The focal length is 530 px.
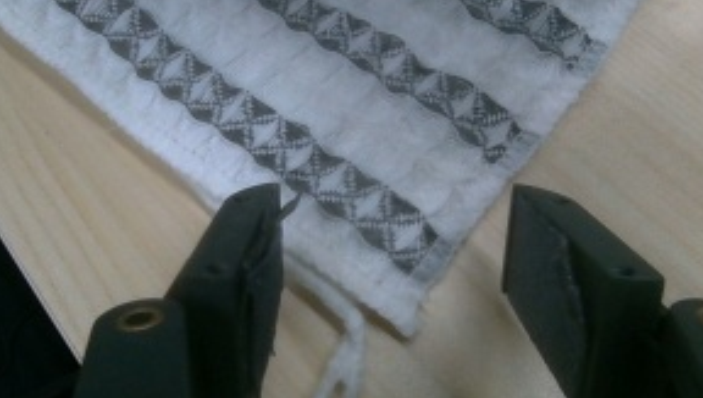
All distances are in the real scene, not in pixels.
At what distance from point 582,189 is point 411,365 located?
2.28 inches

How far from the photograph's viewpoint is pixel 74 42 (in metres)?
0.14

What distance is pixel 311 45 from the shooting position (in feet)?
0.46

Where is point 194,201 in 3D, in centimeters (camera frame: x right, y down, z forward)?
(-3.7, 0.1, 12.4)

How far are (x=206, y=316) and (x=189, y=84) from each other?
8.3cm

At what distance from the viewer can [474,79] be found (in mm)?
136

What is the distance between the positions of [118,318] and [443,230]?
0.07m

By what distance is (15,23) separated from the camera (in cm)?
14.2

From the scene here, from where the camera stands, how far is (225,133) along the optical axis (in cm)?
12.9

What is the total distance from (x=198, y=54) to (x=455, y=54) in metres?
0.07

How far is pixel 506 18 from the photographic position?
143mm

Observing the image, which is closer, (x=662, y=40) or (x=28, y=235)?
(x=28, y=235)

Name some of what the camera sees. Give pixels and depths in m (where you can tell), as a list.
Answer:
- towel [403,250]: 0.119 m
- loose white thread [328,384]

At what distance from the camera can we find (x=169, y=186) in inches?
4.91

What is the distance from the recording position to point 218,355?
2.71 inches

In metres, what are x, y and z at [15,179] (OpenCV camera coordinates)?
(-0.080, -0.005, 0.125)

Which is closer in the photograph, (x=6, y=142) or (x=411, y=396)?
(x=411, y=396)

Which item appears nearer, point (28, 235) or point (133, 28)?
point (28, 235)
